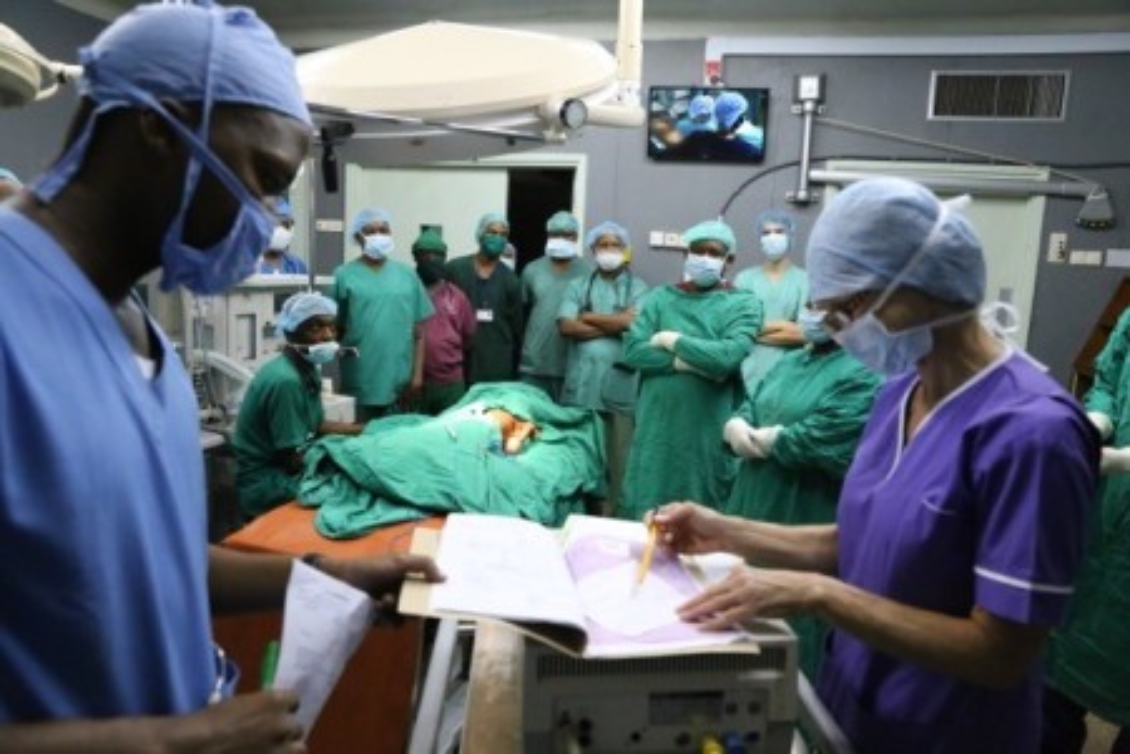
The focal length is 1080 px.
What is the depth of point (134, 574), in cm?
110.1
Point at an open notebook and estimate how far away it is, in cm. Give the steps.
Location: (563, 586)
Endpoints: (413, 549), (757, 647)
Span in pixels = sqrt((757 - 413)**2 + (647 - 549)**2) = 358 px
Real span ~ 47.6 cm
Distance = focal length * real span / span in pixels = 1080 * 47.6 / 358 = 143.6 cm
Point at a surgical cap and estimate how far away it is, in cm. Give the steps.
Location: (892, 245)
Endpoints: (809, 237), (983, 255)
Span in pixels = sqrt((983 - 809)**2 + (255 - 237)**2) = 175 px
Real span ~ 23.9 cm
Distance = focal length * real span / span in pixels = 1080 * 23.9 / 175 = 147.5 cm
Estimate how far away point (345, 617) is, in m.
1.334
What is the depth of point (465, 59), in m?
1.765
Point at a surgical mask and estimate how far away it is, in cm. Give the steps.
Location: (172, 245)
Endpoints: (91, 114), (252, 272)
Span in pixels = sqrt((252 - 91)**2 + (272 - 114)**2) = 226 px
Real span ~ 24.9 cm
Distance = focal length * real span / span in pixels = 1080 * 24.9 / 226 = 119.0 cm
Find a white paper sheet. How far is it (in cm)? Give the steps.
Location: (320, 637)
Endpoints: (307, 735), (330, 576)
Span in pixels = sqrt((330 - 307)**2 + (735 - 576)**2) = 161 px
Real span ~ 19.2 cm
Distance = focal length * real span / span in pixels = 1080 * 19.2 / 161 = 128.8 cm
